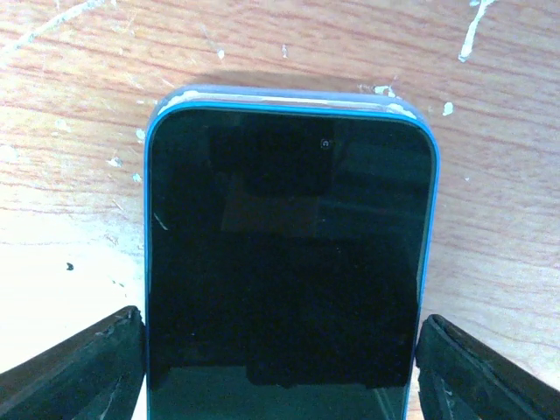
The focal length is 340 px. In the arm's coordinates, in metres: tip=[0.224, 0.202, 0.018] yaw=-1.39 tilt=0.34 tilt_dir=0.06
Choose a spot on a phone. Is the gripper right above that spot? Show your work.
Phone: at (289, 262)
Where the gripper would land: (284, 324)
Error right in the image ≈ 0.001 m
Error up in the image ≈ 0.019 m
Image right, in the arm's axes = (cos(yaw), sin(yaw)) = (cos(-1.39), sin(-1.39)) = (0.180, -0.984)
Image up, in the arm's axes = (-sin(yaw), cos(yaw)) = (0.984, 0.180)
Move = error right × image right + error up × image up = 0.001 × (0.180, -0.984) + 0.019 × (0.984, 0.180) = (0.019, 0.002) m
Goal = tip + move = (0.224, 0.202) + (0.019, 0.002) = (0.243, 0.204) m
Distance to move = √(0.019² + 0.002²) = 0.019 m
Lined up (within 0.02 m)? 0.019 < 0.02, so yes
